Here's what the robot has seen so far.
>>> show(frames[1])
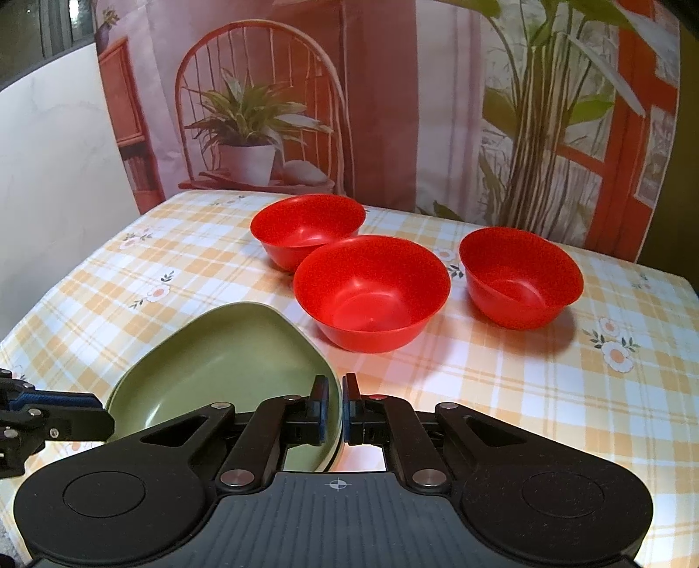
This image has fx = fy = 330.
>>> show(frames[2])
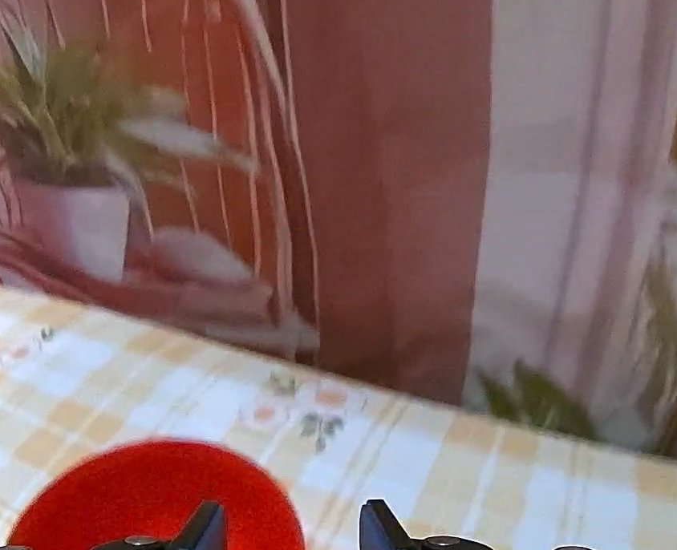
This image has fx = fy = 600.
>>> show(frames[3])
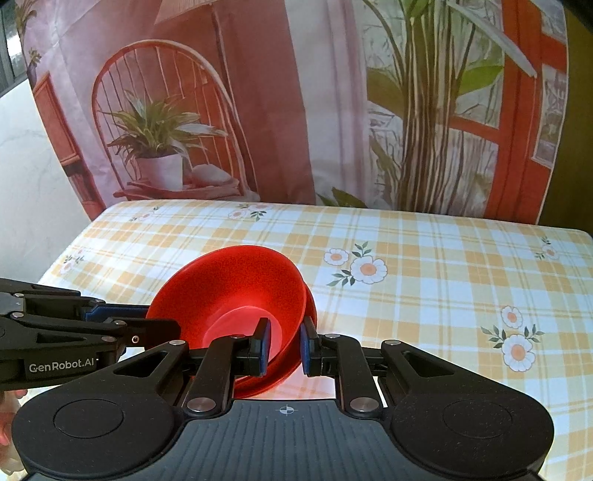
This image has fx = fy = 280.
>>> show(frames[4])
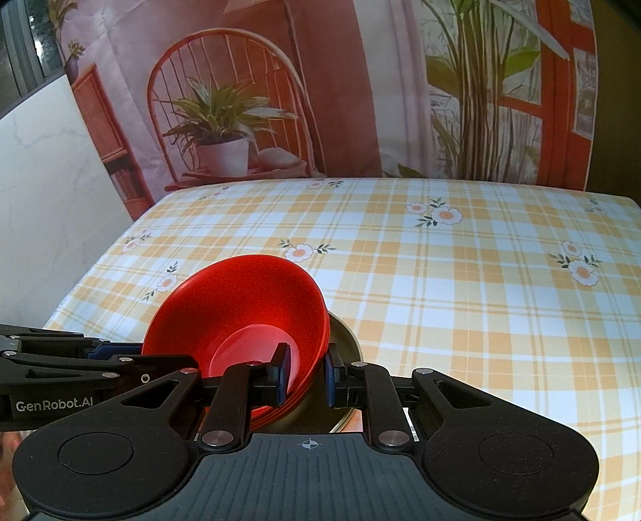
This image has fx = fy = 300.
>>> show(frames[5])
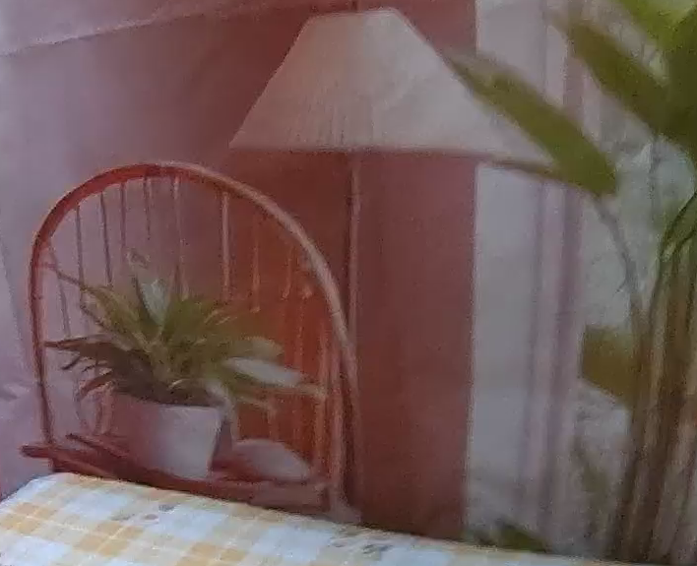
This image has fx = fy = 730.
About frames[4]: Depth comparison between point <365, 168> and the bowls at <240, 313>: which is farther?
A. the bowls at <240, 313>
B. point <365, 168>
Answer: B. point <365, 168>
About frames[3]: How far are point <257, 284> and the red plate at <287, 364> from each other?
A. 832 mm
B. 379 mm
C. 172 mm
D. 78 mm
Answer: D. 78 mm
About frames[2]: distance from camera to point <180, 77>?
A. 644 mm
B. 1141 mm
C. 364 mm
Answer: C. 364 mm
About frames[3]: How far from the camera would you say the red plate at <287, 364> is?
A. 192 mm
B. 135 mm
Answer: B. 135 mm
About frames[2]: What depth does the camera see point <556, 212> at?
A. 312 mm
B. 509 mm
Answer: A. 312 mm
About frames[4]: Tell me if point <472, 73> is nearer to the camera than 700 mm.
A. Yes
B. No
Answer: A. Yes
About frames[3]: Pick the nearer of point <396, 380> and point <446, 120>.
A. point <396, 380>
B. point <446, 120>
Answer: A. point <396, 380>
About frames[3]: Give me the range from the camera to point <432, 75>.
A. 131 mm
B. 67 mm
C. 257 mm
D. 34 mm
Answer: C. 257 mm
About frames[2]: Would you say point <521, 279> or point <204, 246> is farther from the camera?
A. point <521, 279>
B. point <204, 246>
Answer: B. point <204, 246>
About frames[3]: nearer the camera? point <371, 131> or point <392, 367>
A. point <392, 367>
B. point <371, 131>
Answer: A. point <392, 367>
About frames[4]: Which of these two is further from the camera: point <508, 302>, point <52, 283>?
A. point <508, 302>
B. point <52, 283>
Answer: B. point <52, 283>
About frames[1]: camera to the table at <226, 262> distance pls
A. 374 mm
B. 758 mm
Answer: A. 374 mm
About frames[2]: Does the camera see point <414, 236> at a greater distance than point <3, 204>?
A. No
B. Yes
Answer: A. No
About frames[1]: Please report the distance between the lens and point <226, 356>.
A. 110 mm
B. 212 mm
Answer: B. 212 mm
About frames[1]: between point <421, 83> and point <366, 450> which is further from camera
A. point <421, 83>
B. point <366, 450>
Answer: A. point <421, 83>
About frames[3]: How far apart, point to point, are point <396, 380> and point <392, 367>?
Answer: 6 mm.
